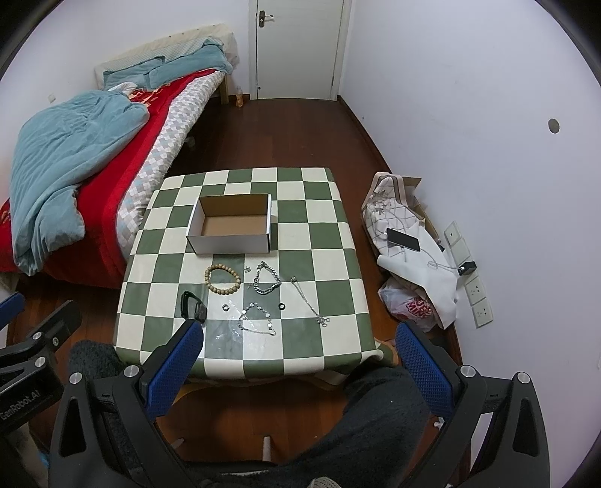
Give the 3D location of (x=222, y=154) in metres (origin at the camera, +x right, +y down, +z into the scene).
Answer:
(-0.526, -0.695, 1.430)

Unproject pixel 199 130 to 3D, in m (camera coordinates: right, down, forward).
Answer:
(-0.838, -1.044, 1.616)

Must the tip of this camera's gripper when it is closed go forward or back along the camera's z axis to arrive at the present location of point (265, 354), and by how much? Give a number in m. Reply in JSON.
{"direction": "forward", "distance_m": 0.267}

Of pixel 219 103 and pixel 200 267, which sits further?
pixel 219 103

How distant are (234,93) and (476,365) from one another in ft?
9.211

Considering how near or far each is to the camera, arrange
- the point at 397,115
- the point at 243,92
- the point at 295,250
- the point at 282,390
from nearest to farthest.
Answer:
the point at 295,250
the point at 282,390
the point at 397,115
the point at 243,92

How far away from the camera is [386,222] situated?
906mm

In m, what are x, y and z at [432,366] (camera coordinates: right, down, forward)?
(0.050, 0.042, 0.069)

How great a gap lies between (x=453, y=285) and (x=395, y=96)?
3.699 ft

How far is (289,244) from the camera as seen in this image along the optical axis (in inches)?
20.90

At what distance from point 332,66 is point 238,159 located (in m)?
1.509

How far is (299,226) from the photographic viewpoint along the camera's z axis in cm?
56.0

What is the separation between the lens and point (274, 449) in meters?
0.588

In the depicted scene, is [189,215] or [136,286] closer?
[136,286]

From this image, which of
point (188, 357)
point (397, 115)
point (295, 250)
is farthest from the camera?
point (397, 115)

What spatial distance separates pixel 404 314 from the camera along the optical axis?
79.6 cm

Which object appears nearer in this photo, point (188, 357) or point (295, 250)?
point (188, 357)

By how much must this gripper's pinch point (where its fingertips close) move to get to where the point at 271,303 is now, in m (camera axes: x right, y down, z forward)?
(-0.056, 0.060, 0.324)

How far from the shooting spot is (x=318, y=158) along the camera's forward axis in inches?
57.31

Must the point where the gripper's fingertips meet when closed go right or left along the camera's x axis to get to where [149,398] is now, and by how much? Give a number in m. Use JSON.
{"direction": "left", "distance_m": 0.051}

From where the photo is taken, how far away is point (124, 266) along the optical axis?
0.588 m

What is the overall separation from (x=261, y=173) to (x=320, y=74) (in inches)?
78.69

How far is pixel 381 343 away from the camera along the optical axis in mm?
517

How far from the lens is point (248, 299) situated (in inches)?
17.85

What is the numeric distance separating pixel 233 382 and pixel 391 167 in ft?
4.612

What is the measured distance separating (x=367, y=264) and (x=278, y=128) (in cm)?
130.9

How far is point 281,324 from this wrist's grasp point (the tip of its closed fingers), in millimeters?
320
